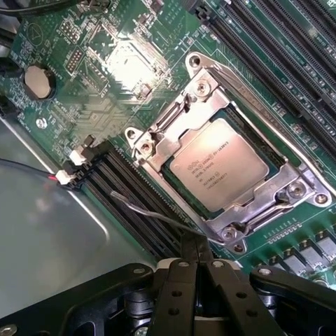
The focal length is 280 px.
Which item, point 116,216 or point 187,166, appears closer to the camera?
point 187,166

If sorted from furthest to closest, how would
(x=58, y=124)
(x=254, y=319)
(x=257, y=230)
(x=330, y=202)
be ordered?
(x=58, y=124) → (x=257, y=230) → (x=330, y=202) → (x=254, y=319)

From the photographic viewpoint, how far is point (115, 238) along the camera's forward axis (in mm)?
196

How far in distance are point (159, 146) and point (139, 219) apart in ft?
0.185

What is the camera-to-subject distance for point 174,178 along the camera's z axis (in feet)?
0.543

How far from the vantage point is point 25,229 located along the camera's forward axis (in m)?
0.159

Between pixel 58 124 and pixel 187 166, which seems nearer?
pixel 187 166

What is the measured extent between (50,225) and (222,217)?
0.105 meters

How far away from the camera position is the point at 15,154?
18.6 centimetres

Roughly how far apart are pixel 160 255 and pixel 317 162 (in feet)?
0.381

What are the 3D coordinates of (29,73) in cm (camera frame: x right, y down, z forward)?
(-8.8, -6.0, 17.5)

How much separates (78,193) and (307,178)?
14.7 centimetres

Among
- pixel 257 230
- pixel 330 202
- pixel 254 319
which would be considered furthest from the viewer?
pixel 257 230

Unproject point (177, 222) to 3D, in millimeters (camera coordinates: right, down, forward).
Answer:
(6, 35, 175)

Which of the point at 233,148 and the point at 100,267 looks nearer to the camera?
the point at 233,148

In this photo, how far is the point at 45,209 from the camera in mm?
176

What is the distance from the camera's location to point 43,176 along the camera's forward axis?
18.8 cm

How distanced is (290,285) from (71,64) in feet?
0.530

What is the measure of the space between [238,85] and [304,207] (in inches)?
2.86

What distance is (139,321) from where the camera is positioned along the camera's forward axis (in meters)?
0.101

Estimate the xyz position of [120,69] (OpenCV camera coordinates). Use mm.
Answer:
(-27, -56, 157)

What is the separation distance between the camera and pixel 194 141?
146 millimetres

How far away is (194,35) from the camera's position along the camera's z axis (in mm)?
135
